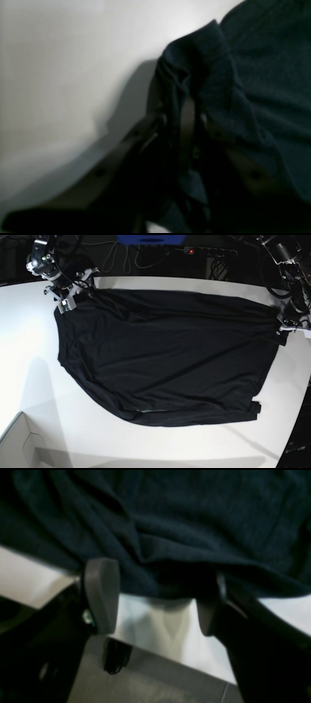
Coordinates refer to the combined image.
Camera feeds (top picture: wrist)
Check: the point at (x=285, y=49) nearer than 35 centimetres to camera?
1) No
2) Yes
2) Yes
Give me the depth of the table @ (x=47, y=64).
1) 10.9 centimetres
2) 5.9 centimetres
1) 10.9 centimetres
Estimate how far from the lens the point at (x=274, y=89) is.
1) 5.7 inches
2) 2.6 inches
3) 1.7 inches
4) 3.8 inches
1) 5.7 inches
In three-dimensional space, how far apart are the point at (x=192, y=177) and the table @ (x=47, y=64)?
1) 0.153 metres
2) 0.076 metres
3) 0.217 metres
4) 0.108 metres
4) 0.108 metres
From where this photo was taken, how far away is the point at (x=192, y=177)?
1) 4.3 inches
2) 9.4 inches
1) 4.3 inches
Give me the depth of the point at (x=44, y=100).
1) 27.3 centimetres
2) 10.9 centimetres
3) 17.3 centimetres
2) 10.9 centimetres
